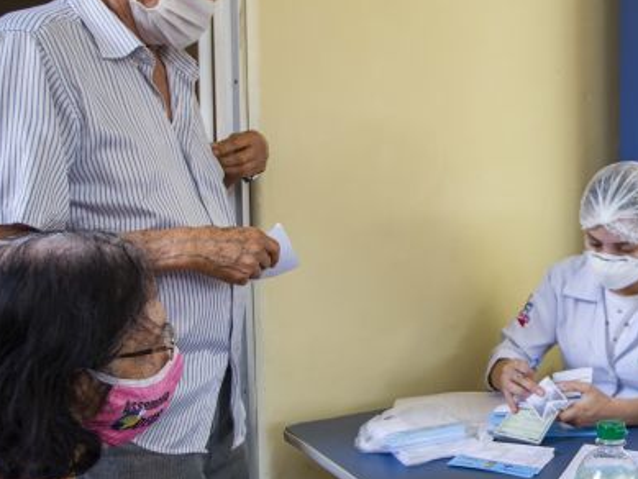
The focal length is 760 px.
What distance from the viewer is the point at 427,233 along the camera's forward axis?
2183 millimetres

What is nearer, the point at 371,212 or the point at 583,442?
the point at 583,442

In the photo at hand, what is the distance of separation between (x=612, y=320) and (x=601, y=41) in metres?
1.08

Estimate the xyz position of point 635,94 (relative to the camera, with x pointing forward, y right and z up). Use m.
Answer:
(2.38, 1.05, 0.49)

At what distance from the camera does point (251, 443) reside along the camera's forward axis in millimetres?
2039

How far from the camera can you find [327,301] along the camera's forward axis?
2.06 metres

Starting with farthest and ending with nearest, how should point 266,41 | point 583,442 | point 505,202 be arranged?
point 505,202 > point 266,41 > point 583,442

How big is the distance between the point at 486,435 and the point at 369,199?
74 centimetres

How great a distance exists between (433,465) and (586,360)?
673mm

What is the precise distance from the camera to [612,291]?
75.7 inches

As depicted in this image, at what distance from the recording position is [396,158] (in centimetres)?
211

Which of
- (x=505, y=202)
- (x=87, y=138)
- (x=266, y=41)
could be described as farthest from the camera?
(x=505, y=202)

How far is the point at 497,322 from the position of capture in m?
2.33

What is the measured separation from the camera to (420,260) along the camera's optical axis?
7.14 ft

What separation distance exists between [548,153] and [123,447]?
1604mm

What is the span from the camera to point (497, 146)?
7.51 feet

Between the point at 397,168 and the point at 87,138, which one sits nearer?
the point at 87,138

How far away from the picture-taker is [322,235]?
2.03m

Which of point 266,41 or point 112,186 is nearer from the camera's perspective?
point 112,186

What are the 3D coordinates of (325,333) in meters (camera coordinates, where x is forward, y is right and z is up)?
(2.06, 0.02, -0.25)

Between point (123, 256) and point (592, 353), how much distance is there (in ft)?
4.60

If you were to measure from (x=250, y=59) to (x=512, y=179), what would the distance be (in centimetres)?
90

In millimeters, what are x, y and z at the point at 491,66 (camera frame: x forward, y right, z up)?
(2264, 528, 532)
